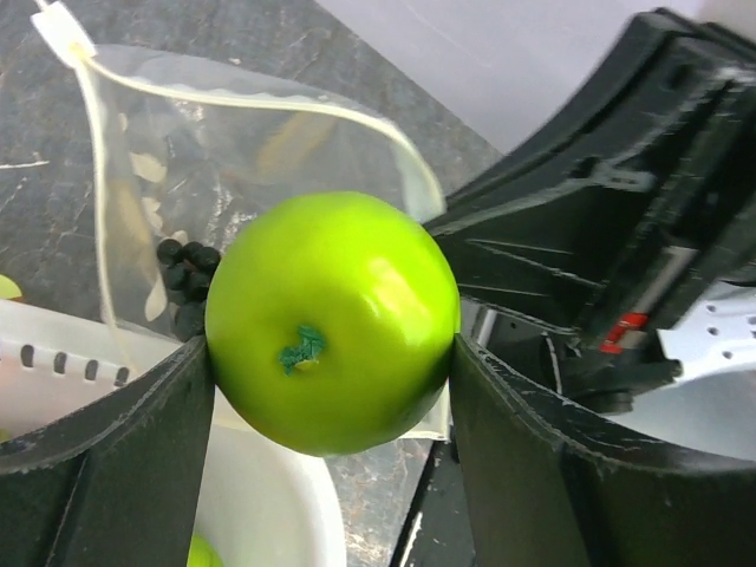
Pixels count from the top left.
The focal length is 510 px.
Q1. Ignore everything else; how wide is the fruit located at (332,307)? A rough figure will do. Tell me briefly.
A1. Looks like 7 cm.

